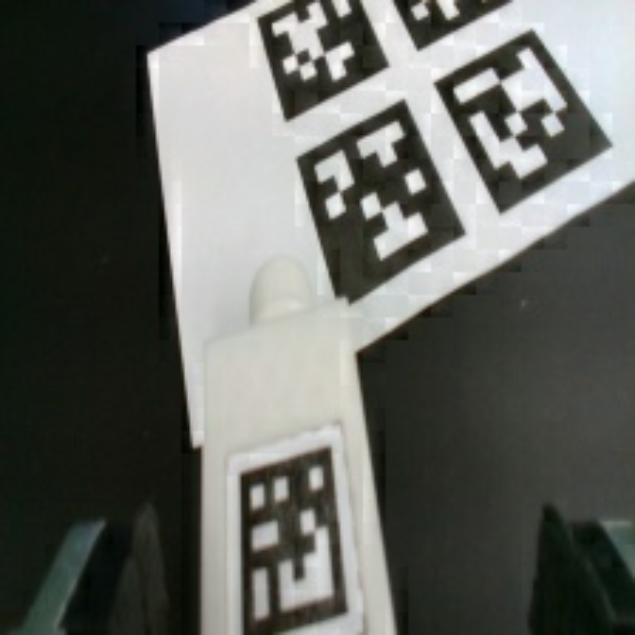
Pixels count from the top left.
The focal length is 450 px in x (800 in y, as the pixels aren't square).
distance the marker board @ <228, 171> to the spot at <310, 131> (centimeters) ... 3.5
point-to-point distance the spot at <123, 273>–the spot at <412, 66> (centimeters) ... 12.7
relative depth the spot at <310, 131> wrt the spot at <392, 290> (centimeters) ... 3.4
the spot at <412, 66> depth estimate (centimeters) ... 19.4
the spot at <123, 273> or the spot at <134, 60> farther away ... spot at <134, 60>
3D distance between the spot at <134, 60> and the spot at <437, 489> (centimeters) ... 18.0
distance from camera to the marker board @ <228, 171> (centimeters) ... 18.1
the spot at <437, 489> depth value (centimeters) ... 12.5
